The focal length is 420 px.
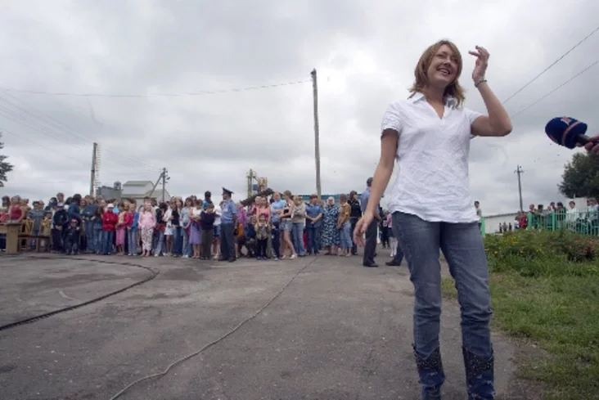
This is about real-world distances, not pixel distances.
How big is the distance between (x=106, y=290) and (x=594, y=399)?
605cm

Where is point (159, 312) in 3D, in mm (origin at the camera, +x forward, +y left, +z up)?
(4918, 1644, -1321)

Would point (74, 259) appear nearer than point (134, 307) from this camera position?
No

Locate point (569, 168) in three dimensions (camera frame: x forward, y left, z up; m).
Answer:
(49.41, -31.92, 3.68)

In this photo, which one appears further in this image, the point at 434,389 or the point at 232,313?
the point at 232,313

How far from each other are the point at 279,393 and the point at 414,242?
137cm

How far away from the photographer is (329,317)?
457cm

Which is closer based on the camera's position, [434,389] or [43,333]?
[434,389]

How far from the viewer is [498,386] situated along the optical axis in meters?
2.83

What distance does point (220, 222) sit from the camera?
10.9 meters

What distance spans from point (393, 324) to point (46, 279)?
6.41 meters

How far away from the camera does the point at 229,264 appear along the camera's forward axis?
32.6ft

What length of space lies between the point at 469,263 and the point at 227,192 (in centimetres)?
907

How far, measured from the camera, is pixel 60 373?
3.09 m

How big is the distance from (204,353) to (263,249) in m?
7.78

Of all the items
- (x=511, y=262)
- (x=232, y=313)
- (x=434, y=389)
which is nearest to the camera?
(x=434, y=389)

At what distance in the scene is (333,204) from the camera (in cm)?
1266

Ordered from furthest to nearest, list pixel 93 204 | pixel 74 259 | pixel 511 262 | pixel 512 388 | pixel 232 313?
pixel 93 204
pixel 74 259
pixel 511 262
pixel 232 313
pixel 512 388

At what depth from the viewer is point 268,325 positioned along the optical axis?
4.31 metres

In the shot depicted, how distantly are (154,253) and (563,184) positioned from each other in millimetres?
52442

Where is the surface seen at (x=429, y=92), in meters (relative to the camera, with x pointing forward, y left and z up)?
(2.62, -0.81, 0.67)

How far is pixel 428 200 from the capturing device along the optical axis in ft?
7.70

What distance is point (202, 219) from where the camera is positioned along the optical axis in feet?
36.8
